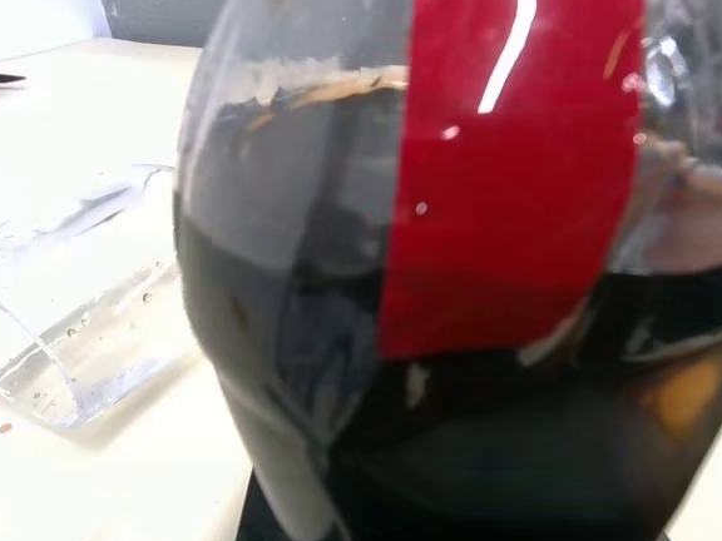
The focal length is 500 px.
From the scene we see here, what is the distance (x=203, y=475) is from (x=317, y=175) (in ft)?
0.348

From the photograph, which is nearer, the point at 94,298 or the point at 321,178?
the point at 321,178

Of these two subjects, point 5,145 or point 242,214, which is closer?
point 242,214

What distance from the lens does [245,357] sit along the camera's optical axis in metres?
0.109

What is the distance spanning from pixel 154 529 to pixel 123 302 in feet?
0.354

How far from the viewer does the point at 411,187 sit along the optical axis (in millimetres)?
114

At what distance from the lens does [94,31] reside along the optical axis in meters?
0.801

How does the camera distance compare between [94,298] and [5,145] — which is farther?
[5,145]

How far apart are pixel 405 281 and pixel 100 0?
3.000 feet

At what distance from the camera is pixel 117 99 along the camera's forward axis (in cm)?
52.3

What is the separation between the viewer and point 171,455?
0.167 meters

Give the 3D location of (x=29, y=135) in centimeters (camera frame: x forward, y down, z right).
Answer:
(44.5, -11.9, -29.3)

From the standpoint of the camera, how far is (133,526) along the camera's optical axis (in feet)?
0.481

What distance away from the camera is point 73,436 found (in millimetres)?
172

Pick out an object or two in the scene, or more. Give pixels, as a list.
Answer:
- red label (510, 164)

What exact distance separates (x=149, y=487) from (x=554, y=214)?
0.145 metres

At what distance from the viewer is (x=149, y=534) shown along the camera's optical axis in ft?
0.475

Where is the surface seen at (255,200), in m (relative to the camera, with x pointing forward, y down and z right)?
(0.121, -0.017, -0.025)
